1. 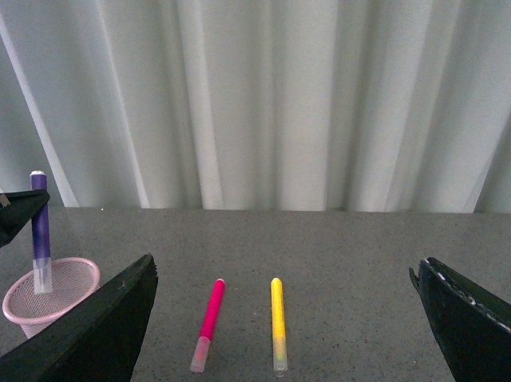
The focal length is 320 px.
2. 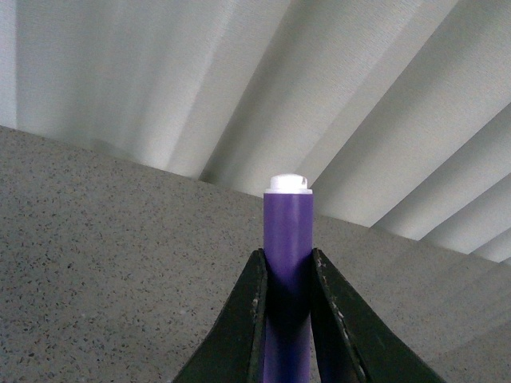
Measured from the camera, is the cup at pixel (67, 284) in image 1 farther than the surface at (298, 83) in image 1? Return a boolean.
False
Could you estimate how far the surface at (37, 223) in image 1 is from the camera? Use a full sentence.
From the lens, the surface at (37, 223) in image 1 is about 35.2 centimeters away.
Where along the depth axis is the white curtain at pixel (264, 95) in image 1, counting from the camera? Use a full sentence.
The z-distance from the camera to the white curtain at pixel (264, 95) in image 1 is 55.8 centimeters.
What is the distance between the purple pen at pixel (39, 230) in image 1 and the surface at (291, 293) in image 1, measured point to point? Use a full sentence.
The Euclidean distance from the purple pen at pixel (39, 230) in image 1 to the surface at (291, 293) in image 1 measures 32.5 centimeters.
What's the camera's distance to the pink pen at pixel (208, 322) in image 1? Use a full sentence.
The estimated depth of the pink pen at pixel (208, 322) in image 1 from the camera is 40.0 centimeters.
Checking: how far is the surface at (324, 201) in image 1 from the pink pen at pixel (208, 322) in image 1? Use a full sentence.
The real-world distance between the surface at (324, 201) in image 1 and the pink pen at pixel (208, 322) in image 1 is approximately 35.4 centimeters.
